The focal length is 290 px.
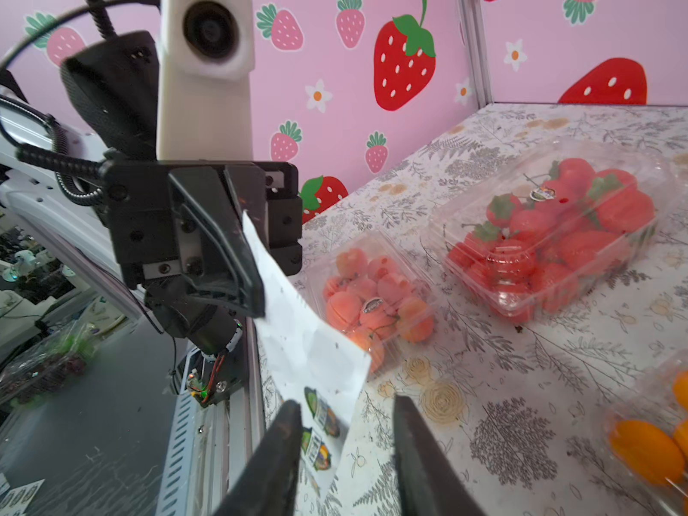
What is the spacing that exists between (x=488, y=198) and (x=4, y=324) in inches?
59.12

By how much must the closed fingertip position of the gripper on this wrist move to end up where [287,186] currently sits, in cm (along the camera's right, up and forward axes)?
(-3.2, 8.6, 6.3)

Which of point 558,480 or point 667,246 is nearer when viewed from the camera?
point 558,480

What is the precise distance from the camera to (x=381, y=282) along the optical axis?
0.346 meters

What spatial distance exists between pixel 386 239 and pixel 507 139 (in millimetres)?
375

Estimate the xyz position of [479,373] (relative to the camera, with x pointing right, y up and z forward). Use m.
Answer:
(0.131, -0.103, 0.279)

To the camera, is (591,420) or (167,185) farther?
(591,420)

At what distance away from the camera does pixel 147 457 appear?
15.05 inches

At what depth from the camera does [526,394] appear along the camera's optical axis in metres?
0.251

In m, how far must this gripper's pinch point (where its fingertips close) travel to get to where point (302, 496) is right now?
0.236

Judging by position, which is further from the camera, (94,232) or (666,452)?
(94,232)

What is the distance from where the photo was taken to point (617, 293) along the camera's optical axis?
0.277 m

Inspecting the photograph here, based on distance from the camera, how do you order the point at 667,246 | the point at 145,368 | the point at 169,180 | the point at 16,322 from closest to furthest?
the point at 169,180, the point at 667,246, the point at 145,368, the point at 16,322

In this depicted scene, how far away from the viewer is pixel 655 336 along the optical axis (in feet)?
0.788

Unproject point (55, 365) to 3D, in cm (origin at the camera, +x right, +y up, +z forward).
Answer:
(-59.2, -20.6, 59.7)

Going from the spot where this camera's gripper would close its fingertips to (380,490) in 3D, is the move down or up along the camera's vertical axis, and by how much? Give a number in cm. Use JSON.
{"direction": "down", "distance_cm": 13.4}

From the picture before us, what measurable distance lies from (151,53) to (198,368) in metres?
0.421

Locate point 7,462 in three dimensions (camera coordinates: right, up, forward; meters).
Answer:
(-0.581, -0.330, 0.507)

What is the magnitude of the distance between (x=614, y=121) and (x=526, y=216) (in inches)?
13.32

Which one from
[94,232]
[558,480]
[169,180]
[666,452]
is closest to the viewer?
[169,180]

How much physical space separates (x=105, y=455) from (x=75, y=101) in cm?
46.6

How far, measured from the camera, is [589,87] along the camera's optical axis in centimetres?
55.2

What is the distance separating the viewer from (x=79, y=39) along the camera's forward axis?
486mm

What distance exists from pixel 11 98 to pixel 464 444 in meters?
0.524

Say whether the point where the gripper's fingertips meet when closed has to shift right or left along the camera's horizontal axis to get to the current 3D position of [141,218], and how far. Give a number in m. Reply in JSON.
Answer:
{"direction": "left", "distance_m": 0.099}

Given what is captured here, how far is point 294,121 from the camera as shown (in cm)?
66.5

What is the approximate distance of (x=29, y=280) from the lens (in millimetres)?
1030
